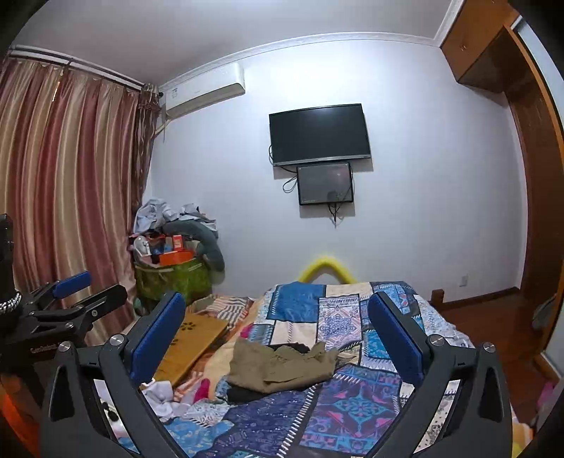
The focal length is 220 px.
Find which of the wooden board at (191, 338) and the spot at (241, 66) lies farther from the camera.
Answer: spot at (241, 66)
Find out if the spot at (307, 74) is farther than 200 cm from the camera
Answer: no
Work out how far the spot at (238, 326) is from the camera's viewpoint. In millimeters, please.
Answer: 964
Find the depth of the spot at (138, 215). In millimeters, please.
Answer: 1730
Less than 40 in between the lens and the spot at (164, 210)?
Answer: no
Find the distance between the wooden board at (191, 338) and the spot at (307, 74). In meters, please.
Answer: 1.957
